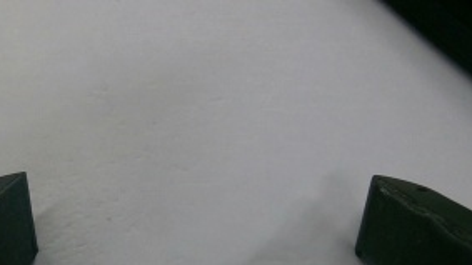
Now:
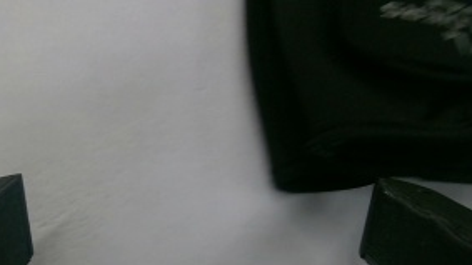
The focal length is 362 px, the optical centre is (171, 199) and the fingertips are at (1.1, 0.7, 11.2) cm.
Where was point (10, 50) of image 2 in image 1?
[11, 53]
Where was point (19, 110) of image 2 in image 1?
[16, 117]
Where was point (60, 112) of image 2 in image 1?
[62, 118]
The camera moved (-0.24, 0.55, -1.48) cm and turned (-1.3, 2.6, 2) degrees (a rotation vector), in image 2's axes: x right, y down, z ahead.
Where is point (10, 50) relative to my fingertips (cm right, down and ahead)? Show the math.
In image 1: (11, 53)
Lens distortion: small
With the camera's turn undone = (11, 53) rotated by (1.3, -2.6, -2) degrees = (-16, 46)
Parallax in x = -16 − 10 = -26 px
Pixels from centre = -16 − 171 = -187 px
Depth = (focal length × move right − pixels from centre × move ahead) / parallax = (362 × (-0.24) − (-187) × (-1.48)) / (-26) = (-86.88 − 276.76) / (-26) = -363.64 / (-26) = 14.0 cm
Right of the camera = (x − centre x) × depth / focal length = (10 − 171) × 14.0 / 362 = -6.2 cm
Down from the camera = (y − centre y) × depth / focal length = (50 − 199) × 14.0 / 362 = -5.8 cm
Offset = (right, down, depth) − fingertips = (-6.2, -5.8, 14.0) − (1.1, 0.7, 11.2) = (-7.3, -6.5, 2.8) cm
Is that point where the fingertips would close? no
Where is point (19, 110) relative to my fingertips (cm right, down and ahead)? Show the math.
In image 1: (16, 117)
Lens distortion: small
With the camera's turn undone = (16, 117) rotated by (1.3, -2.6, -2) degrees = (-8, 112)
Parallax in x = -8 − 19 = -27 px
Pixels from centre = -8 − 171 = -179 px
Depth = (focal length × move right − pixels from centre × move ahead) / parallax = (362 × (-0.24) − (-179) × (-1.48)) / (-27) = (-86.88 − 264.92) / (-27) = -351.8 / (-27) = 13.0 cm
Right of the camera = (x − centre x) × depth / focal length = (19 − 171) × 13.0 / 362 = -5.5 cm
Down from the camera = (y − centre y) × depth / focal length = (110 − 199) × 13.0 / 362 = -3.2 cm
Offset = (right, down, depth) − fingertips = (-5.5, -3.2, 13.0) − (1.1, 0.7, 11.2) = (-6.6, -3.9, 1.8) cm
Is that point where the fingertips would close? no
